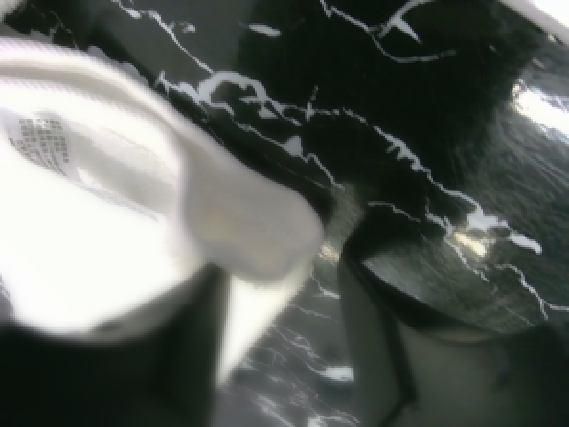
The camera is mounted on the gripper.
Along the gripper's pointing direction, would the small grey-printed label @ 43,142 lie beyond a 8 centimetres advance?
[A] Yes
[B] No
B

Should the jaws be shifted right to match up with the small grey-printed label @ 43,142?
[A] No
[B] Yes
A

